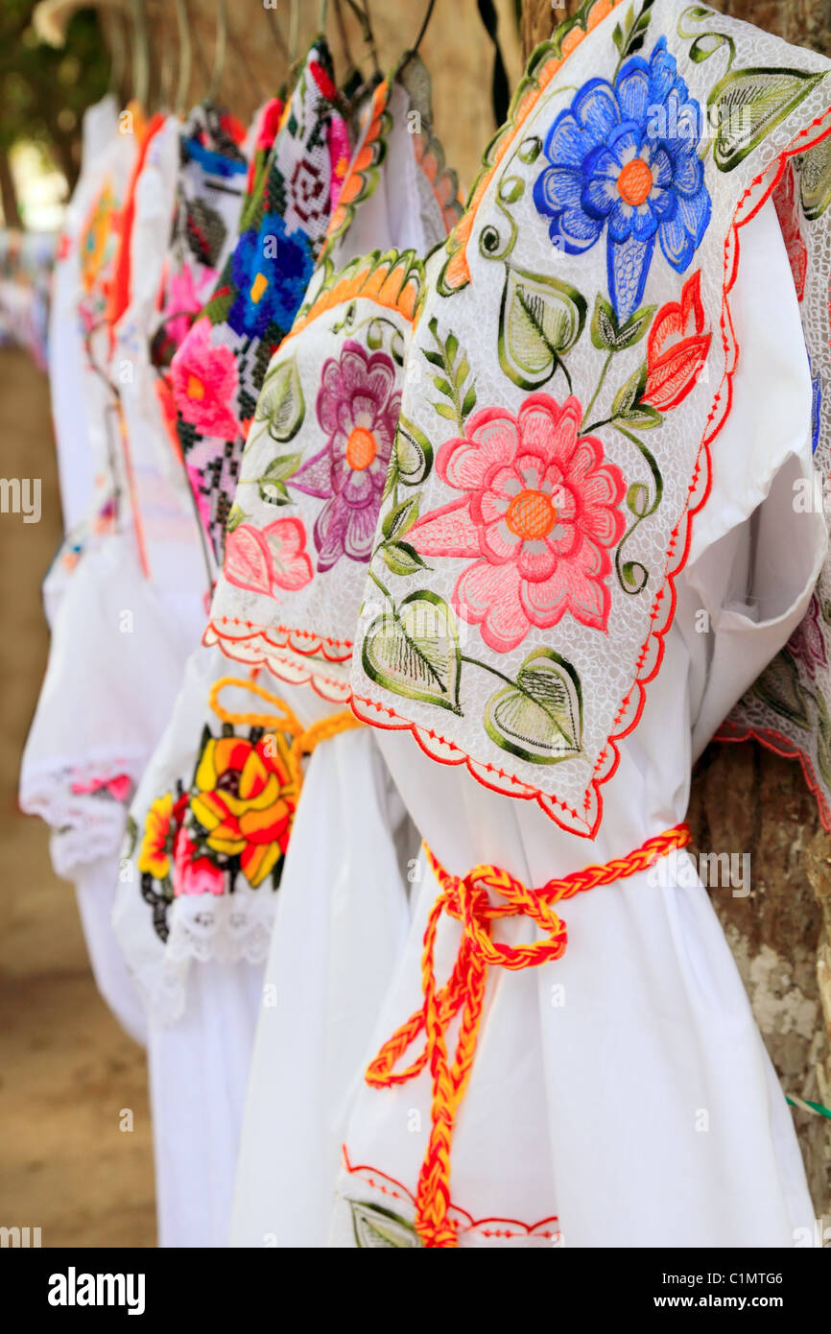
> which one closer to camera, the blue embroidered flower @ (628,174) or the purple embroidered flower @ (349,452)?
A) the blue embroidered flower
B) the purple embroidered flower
A
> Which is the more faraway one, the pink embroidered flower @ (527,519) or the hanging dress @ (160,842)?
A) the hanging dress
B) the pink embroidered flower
A
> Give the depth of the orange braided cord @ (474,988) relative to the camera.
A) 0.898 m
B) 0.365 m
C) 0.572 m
A
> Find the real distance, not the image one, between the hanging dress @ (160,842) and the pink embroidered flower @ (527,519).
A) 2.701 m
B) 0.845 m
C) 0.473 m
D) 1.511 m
C
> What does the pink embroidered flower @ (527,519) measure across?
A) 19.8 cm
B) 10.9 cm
B
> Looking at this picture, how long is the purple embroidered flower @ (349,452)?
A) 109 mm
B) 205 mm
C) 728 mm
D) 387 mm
A
